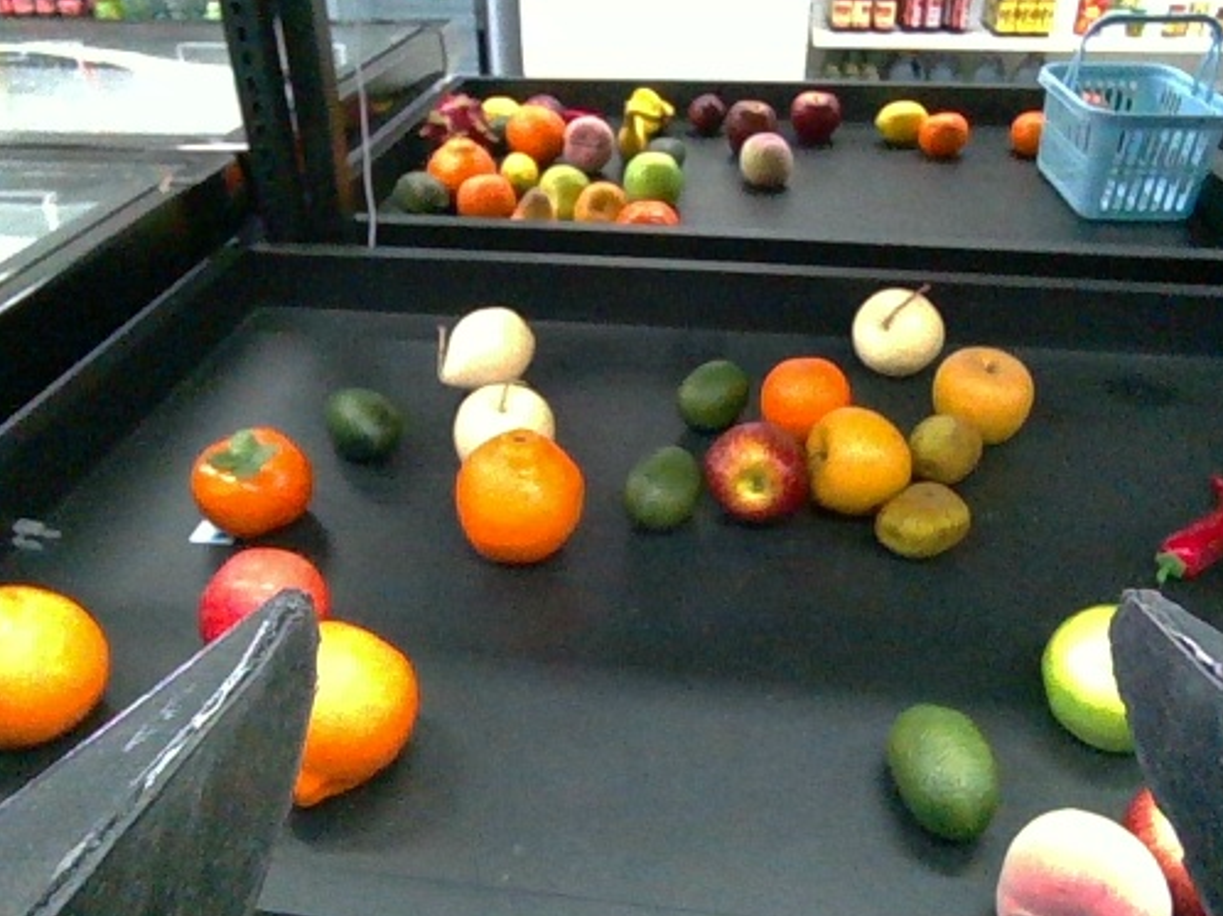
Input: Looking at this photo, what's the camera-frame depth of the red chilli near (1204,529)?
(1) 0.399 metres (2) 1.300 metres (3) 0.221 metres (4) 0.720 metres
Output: 4
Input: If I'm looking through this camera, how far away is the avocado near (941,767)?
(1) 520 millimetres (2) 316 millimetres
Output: 1
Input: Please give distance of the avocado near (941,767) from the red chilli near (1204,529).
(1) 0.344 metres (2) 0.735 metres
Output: 1
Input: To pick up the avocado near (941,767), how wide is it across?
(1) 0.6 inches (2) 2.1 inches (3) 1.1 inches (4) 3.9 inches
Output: 2
